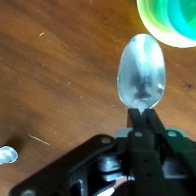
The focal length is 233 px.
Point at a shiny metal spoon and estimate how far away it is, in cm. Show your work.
Pixel: (142, 72)
Edge pixels: (118, 71), (165, 74)
Span in pixels = sqrt((165 - 118)**2 + (74 - 71)**2) = 47 px
Real span ~ 3.3 cm
Depth = focal length * real span / span in pixels = 233 * 3.3 / 47 = 16.4 cm
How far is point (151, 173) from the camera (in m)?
0.089
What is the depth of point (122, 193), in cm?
8.8
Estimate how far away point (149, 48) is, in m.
0.160
